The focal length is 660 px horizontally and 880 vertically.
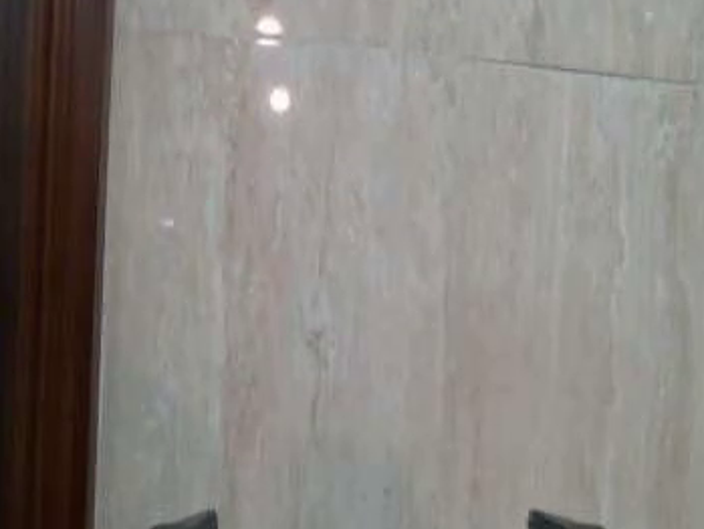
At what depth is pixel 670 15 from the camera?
1.622 feet

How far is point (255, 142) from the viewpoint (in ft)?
1.518

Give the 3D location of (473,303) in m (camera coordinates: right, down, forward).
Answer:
(0.087, 0.021, 0.470)

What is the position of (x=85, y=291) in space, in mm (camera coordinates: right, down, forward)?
(-175, 13, 427)

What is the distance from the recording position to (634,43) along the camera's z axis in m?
0.491

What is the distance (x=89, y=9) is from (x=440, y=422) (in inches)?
12.58

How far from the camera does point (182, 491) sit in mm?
446

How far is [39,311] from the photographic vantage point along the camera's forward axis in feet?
1.405

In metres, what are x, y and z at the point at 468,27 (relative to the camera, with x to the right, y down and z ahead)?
(0.085, -0.128, 0.480)

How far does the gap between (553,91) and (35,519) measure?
423 mm

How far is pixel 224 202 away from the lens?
459 mm

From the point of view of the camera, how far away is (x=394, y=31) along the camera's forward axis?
475 millimetres

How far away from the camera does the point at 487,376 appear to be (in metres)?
0.469

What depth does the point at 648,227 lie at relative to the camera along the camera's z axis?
0.485 meters

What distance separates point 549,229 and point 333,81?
6.89 inches

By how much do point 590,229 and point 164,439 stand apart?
1.067 ft

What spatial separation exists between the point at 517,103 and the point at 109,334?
1.031ft

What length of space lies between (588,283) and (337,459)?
8.09 inches
